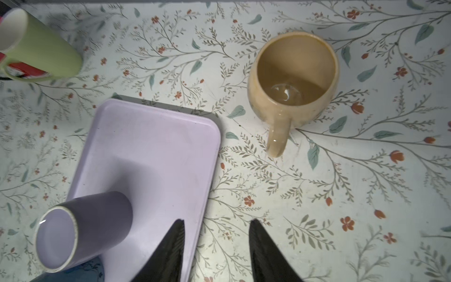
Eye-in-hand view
Question: In camera-relative terms, what left/right, up/down and forward/back movement carries the lilac mug @ 87,224 to the position of the floral cloth @ 350,204?
Answer: 34.4cm to the right, 2.2cm up and 0.7cm forward.

Question: left or right: which way should the tan mug @ 295,72 move to be centred horizontally in the shot?
Answer: Left.

Question: fingertips past the green mug @ 32,45 after moving the gripper 60cm forward? Return a boolean.
Answer: True

